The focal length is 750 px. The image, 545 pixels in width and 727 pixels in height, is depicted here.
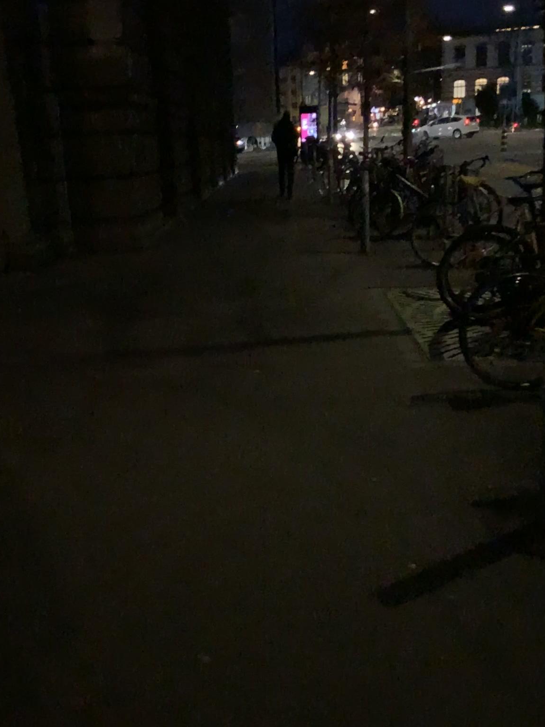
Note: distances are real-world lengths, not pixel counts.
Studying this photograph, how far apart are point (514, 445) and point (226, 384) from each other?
5.29 feet

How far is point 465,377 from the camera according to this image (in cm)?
445

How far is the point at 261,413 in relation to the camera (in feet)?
12.8

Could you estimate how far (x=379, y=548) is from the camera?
2.68 m

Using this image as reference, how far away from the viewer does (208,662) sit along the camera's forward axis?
2119 mm

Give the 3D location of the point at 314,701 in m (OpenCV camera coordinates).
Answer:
(0.11, 0.87, 1.97)

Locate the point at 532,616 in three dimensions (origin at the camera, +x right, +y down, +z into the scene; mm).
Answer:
(777, 756, 2294)

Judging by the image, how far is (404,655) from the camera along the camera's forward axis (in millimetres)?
2137

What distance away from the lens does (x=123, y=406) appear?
4.02m

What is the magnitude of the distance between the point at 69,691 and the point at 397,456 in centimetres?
183

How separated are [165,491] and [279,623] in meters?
0.96

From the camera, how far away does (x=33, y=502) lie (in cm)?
303

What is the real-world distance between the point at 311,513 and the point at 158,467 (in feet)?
2.53

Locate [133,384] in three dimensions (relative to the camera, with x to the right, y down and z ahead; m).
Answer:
(-0.80, 0.12, 4.33)

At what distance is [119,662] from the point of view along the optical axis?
2121 millimetres

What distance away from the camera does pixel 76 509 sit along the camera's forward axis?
2.97 metres
